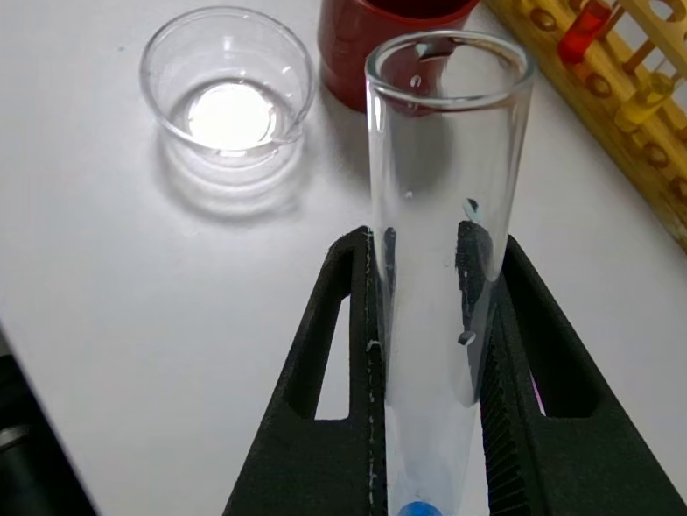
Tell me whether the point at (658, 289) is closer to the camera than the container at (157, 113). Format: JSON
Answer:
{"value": false}
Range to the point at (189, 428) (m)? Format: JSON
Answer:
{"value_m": 0.275}
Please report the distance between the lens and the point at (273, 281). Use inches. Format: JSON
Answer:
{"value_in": 12.1}
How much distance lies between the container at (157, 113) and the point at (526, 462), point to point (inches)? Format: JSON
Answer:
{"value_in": 9.8}
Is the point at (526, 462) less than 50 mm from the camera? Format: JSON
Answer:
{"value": false}
